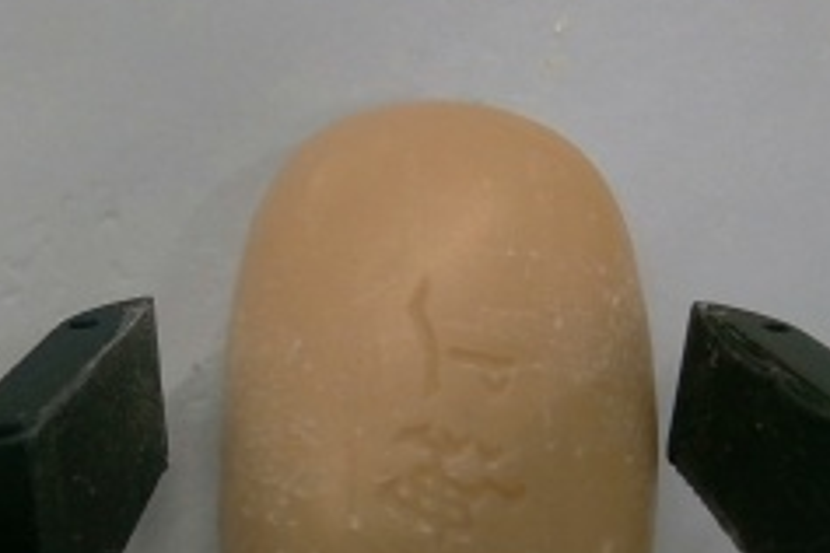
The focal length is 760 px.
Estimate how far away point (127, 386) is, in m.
0.090
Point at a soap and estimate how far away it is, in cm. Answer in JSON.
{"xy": [439, 421], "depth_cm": 8.4}
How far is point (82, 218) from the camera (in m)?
0.124
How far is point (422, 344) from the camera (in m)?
0.085
